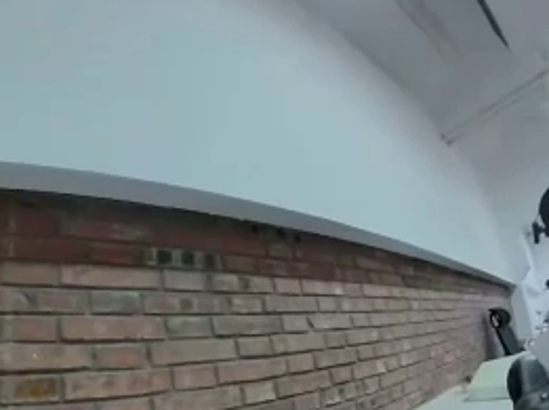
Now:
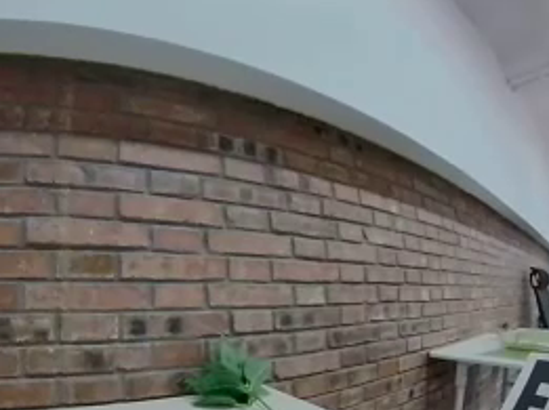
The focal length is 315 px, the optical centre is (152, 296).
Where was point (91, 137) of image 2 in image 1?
[33, 263]
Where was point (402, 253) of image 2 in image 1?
[352, 332]
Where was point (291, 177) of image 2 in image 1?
[230, 280]
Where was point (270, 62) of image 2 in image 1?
[199, 179]
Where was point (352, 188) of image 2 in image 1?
[293, 279]
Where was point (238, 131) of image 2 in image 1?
[176, 243]
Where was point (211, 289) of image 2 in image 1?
[157, 401]
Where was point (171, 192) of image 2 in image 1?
[112, 310]
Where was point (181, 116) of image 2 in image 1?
[120, 235]
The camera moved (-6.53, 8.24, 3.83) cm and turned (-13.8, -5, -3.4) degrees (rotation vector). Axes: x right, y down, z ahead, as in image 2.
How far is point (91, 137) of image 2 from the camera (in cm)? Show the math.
Match in image 1: (33, 263)
Lens distortion: too large to triangulate
Depth by eye ≈ 59.2 cm
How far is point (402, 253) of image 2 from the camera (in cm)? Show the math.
Match in image 1: (352, 332)
Lens distortion: too large to triangulate
Depth by eye ≈ 91.9 cm
